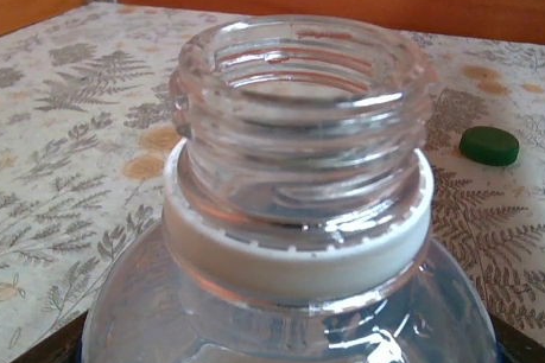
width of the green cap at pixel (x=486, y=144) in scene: 3.8 cm
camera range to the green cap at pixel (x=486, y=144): 32.9 cm
